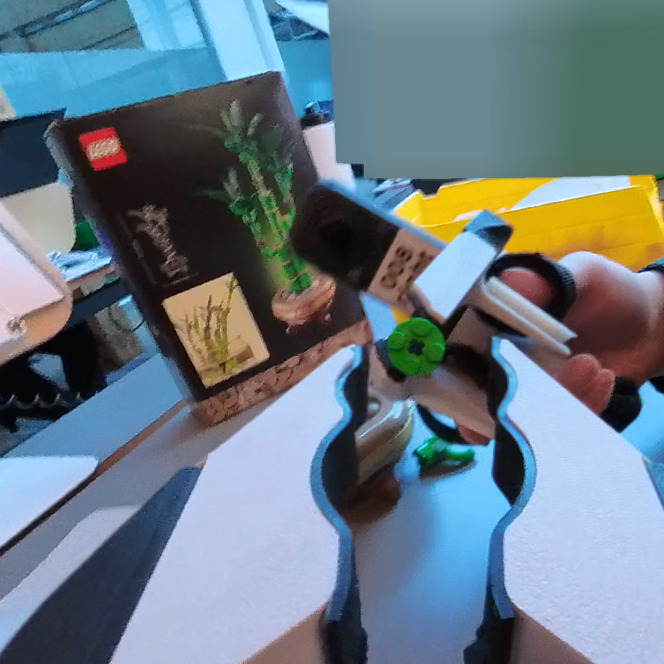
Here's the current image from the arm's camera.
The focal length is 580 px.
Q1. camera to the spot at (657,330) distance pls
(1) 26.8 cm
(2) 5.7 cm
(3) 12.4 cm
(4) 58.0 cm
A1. 1

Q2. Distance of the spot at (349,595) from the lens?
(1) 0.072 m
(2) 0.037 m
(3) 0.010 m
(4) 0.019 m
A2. 1

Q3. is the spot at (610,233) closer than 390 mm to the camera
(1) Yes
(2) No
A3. 2

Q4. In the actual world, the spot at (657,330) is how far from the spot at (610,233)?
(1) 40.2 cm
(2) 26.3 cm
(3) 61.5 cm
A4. 2

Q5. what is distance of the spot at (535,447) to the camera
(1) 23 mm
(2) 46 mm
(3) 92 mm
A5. 3

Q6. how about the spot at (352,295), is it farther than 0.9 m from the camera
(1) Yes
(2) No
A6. 2

